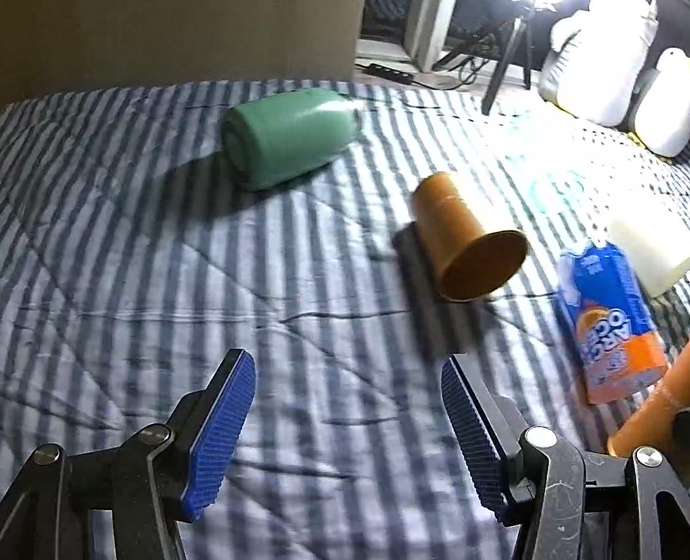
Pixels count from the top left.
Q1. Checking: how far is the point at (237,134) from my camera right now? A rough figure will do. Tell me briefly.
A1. Estimated at 0.30 m.

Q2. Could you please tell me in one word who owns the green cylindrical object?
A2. Unknown

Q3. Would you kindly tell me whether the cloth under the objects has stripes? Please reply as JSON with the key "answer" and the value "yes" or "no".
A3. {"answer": "yes"}

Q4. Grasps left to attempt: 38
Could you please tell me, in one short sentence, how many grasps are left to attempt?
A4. There are 38 grasps left to attempt.

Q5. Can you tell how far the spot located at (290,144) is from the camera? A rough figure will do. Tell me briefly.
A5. Somewhere near 0.31 m.

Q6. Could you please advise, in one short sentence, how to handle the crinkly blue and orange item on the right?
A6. Grip it gently so that its thin, crinkly surface isn't crushed or torn.

